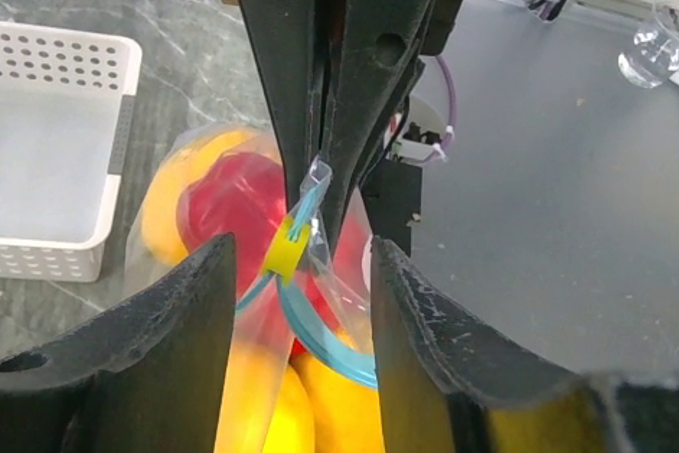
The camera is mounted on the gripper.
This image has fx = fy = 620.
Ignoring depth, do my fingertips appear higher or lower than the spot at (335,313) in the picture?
higher

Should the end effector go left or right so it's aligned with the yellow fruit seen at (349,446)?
right

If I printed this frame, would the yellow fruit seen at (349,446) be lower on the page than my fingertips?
yes

